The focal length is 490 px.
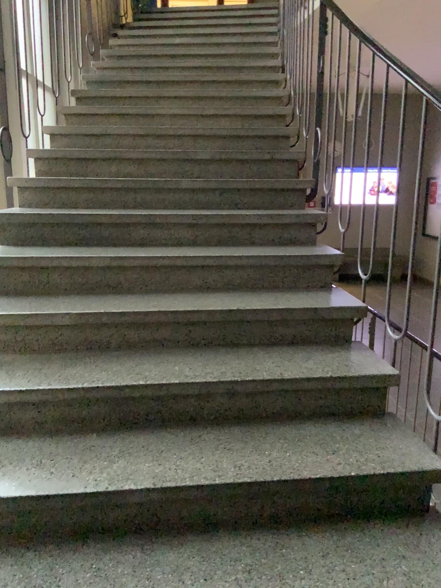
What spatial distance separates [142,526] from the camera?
1.32 meters

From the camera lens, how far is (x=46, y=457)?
1395 mm

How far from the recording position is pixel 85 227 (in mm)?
2369

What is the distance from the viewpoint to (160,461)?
1.37 meters

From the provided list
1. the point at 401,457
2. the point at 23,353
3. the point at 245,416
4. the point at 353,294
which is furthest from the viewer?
the point at 353,294

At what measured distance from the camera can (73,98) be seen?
3545 mm

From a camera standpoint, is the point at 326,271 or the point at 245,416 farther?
the point at 326,271

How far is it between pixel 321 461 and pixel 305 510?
139 millimetres

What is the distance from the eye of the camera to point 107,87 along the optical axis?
149 inches

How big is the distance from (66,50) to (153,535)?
3.40 m

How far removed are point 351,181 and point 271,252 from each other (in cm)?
46

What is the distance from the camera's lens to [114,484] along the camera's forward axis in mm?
1276

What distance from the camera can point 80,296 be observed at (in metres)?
1.93

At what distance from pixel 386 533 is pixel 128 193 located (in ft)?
6.43

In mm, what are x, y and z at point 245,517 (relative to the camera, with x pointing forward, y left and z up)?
(1341, -72, -631)

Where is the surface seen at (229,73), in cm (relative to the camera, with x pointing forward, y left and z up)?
(397, -8, 175)

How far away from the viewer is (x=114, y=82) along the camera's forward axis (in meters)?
3.88

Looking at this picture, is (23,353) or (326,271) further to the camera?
(326,271)

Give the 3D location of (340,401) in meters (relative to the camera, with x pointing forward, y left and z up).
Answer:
(1.64, -0.40, -0.38)

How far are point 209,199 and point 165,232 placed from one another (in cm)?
34

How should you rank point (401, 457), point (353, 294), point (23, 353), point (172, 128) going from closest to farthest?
point (401, 457) < point (23, 353) < point (353, 294) < point (172, 128)

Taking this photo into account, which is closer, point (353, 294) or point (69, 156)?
point (353, 294)

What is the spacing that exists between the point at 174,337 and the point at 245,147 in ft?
5.18
